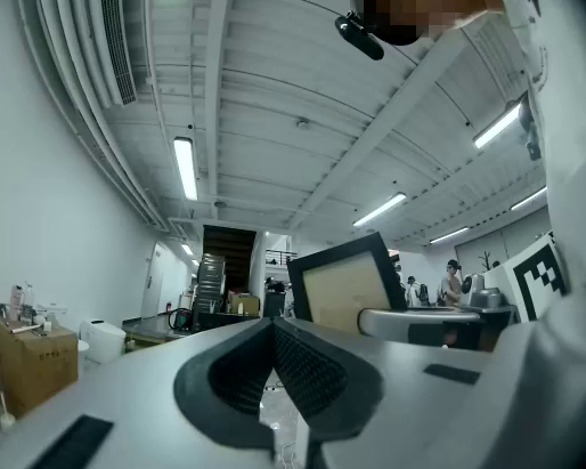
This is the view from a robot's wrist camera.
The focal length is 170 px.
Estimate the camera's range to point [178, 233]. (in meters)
Approx. 3.75 metres
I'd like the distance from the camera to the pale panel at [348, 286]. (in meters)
Approx. 0.18 metres
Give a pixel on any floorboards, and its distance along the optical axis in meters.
Not visible
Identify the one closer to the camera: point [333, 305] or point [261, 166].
Point [333, 305]
